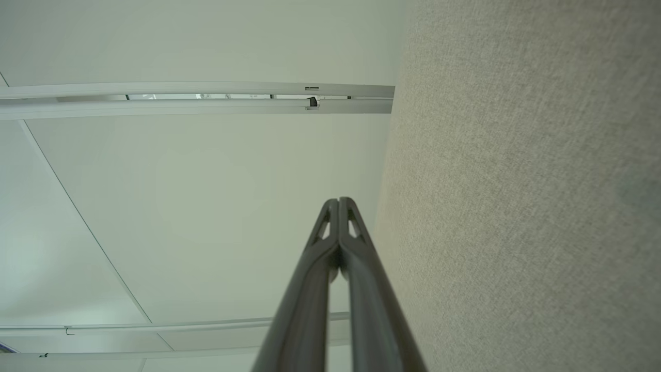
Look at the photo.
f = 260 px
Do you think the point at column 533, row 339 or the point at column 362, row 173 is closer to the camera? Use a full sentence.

Measured from the camera, the closer of the point at column 533, row 339 and the point at column 362, row 173 is the point at column 533, row 339.

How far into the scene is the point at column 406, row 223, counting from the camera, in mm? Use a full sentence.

The point at column 406, row 223 is at a depth of 346 mm.

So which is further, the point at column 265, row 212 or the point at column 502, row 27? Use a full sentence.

In terms of distance to the camera, between the point at column 265, row 212 and the point at column 502, row 27 the larger belongs to the point at column 265, row 212.

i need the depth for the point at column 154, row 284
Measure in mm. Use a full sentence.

The distance from the camera to the point at column 154, row 284 is 1025 mm.

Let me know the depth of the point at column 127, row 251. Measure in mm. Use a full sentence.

The estimated depth of the point at column 127, row 251 from the camera is 937 mm.

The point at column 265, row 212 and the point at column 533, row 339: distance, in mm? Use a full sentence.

The 3D distance between the point at column 265, row 212 and the point at column 533, row 339 comes to 793 mm.

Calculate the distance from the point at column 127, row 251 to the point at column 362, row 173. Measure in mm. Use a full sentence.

Going straight from the point at column 127, row 251 to the point at column 362, row 173 covers 918 mm.

